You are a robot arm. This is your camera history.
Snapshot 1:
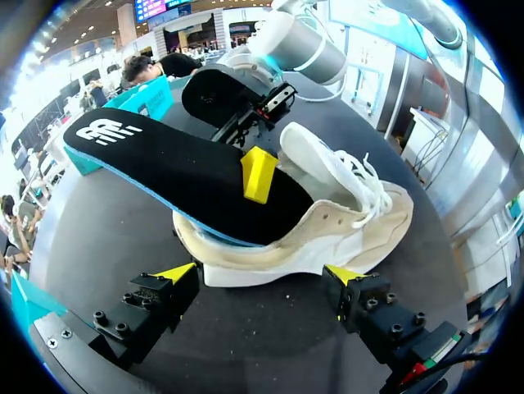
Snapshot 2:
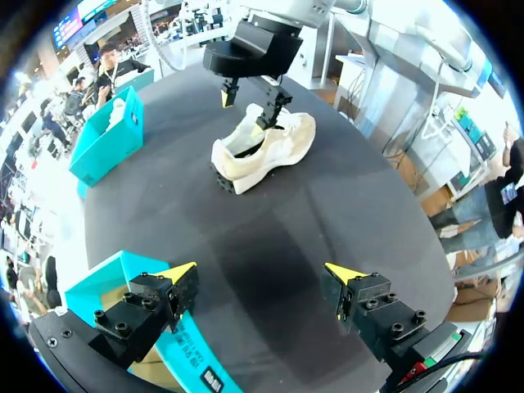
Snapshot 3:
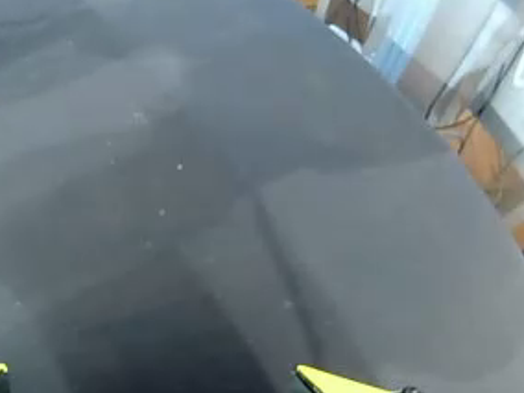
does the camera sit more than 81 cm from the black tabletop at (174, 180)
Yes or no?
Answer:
No.
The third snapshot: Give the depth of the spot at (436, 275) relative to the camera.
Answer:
Somewhere near 40.1 cm.
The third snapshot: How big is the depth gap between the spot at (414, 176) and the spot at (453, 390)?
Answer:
The spot at (414, 176) is farther by 11.4 cm.
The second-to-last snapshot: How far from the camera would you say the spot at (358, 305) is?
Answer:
Roughly 5.9 cm.
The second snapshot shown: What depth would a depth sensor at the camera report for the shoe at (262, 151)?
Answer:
33.1 cm or so.
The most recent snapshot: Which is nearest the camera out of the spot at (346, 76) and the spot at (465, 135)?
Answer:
The spot at (346, 76).
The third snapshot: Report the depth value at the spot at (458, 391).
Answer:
That's 34.5 cm.
